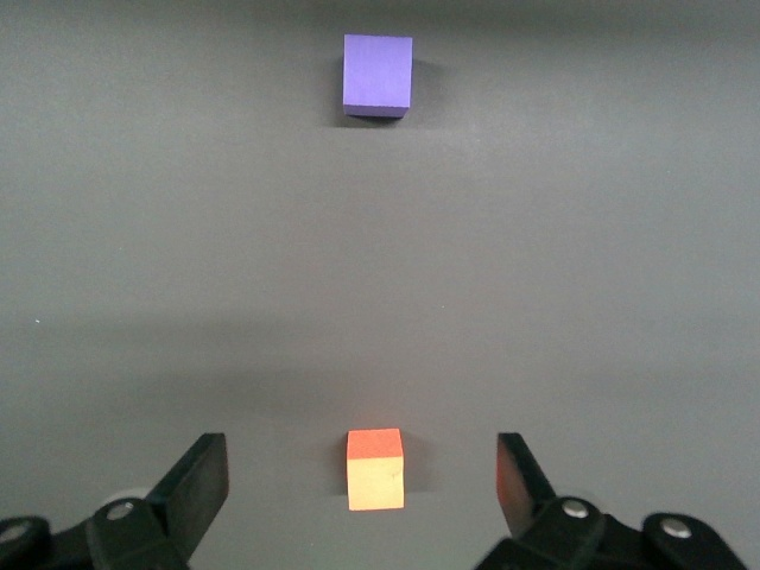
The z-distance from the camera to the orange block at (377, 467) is 489 mm.
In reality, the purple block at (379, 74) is 62 mm wide.
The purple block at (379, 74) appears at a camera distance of 414 mm.
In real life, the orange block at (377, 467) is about 86 mm long.
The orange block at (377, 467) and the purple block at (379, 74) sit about 393 mm from each other.
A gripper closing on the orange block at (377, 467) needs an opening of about 61 mm.
